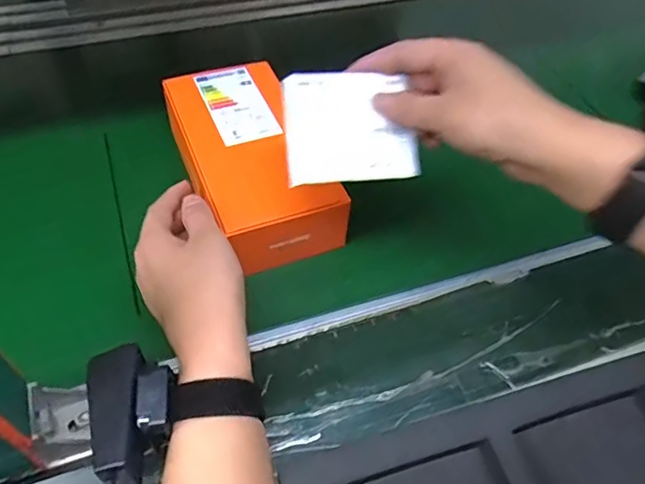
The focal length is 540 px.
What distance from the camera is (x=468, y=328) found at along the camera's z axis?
0.396 meters

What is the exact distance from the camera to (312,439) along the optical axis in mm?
342

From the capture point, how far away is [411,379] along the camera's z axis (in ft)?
1.214

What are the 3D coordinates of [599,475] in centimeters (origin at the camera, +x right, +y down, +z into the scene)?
(16.8, 14.1, 32.7)

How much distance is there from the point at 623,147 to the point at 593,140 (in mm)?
15

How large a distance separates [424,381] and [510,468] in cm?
8.0

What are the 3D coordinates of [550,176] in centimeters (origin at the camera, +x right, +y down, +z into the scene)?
(13.2, -3.8, 31.3)

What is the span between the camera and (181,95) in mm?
467

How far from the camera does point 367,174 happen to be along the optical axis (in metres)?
0.356

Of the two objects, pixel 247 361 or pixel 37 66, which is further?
pixel 37 66

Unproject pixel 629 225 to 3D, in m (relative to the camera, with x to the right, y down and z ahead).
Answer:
(0.174, -0.009, 0.305)

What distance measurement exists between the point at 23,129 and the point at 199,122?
3.522 feet

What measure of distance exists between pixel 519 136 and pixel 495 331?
0.505ft

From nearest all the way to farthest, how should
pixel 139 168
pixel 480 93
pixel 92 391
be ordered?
pixel 92 391, pixel 480 93, pixel 139 168

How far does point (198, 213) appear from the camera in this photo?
367mm

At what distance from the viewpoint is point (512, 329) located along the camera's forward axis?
0.403m

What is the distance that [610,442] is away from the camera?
337mm

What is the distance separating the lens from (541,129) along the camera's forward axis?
307mm

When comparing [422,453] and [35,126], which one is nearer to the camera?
[422,453]

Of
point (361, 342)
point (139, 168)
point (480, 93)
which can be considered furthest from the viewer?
point (139, 168)

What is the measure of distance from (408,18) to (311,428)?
1.629 metres

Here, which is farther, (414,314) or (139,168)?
(139,168)

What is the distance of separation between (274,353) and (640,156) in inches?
9.93
